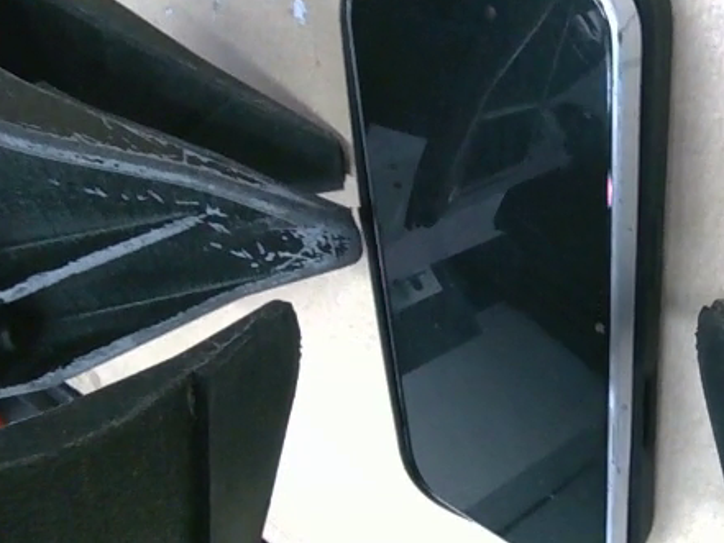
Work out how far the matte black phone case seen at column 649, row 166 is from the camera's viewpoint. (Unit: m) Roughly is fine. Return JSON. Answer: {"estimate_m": 0.13}
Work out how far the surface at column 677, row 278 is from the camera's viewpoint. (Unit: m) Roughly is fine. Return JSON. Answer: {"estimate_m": 0.14}
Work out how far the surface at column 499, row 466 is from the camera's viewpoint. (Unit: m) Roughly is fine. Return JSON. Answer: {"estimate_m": 0.18}
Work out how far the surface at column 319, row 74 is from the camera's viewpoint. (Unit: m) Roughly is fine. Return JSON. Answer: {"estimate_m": 0.19}
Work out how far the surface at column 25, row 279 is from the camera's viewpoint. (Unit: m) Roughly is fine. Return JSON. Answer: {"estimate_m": 0.15}
